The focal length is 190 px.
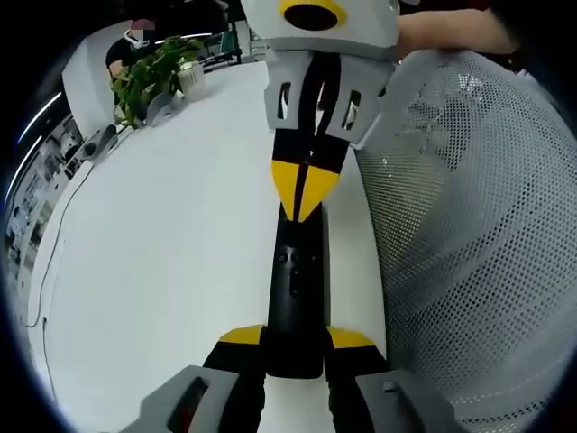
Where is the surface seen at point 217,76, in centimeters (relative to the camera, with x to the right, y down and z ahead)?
(-37.6, -72.3, 61.6)

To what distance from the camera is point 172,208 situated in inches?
8.06

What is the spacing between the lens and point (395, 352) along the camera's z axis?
0.125m

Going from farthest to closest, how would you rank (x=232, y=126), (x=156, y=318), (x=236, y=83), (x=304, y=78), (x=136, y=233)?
(x=236, y=83) > (x=232, y=126) > (x=136, y=233) > (x=156, y=318) > (x=304, y=78)

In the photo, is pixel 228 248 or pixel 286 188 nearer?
pixel 286 188

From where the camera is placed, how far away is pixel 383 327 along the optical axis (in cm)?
13.7

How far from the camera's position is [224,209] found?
0.658 ft

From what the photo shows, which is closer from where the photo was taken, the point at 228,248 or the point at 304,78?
the point at 304,78

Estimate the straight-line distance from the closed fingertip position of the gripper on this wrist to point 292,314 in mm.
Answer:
13

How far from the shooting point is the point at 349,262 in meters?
0.168

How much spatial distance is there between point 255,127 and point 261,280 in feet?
0.858

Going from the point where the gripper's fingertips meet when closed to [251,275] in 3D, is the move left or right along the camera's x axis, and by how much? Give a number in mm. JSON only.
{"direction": "left", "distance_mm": 39}

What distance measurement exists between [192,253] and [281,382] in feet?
0.482

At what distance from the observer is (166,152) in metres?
0.277

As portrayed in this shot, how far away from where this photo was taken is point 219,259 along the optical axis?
0.561 feet

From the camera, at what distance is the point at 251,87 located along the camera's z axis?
0.433 meters

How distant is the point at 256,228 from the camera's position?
0.617 ft

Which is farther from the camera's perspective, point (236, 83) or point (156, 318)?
point (236, 83)

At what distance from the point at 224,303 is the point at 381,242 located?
16.1 cm

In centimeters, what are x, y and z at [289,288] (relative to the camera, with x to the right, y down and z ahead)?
(-0.6, 4.4, 14.1)

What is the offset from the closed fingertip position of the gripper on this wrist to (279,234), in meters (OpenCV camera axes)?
(-0.014, -0.047, 0.042)

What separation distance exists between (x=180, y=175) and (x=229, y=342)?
251 millimetres

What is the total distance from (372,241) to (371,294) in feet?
0.175

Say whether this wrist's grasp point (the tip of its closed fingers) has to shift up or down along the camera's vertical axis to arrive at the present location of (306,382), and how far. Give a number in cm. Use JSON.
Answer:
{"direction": "down", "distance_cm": 6.9}

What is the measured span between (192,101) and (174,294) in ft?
1.908

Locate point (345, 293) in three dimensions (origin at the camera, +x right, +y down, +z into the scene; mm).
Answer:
(41, 54, 154)

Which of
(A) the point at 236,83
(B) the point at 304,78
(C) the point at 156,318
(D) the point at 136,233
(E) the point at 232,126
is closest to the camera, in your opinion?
(B) the point at 304,78
